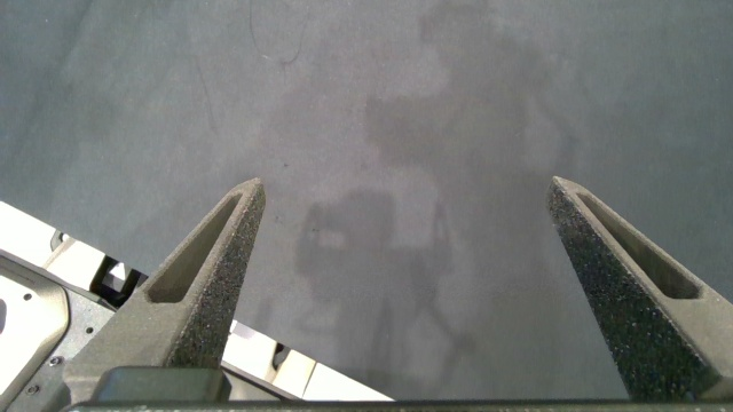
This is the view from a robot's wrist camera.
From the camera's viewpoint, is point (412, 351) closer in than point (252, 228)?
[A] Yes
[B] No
[B]
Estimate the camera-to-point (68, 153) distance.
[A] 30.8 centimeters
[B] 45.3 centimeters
[A]
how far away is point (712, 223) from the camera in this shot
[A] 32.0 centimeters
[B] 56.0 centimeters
[A]
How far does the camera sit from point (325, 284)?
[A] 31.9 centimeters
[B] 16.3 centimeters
[A]
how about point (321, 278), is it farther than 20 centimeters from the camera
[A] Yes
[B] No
[A]
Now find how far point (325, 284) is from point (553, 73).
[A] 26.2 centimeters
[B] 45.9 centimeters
[A]
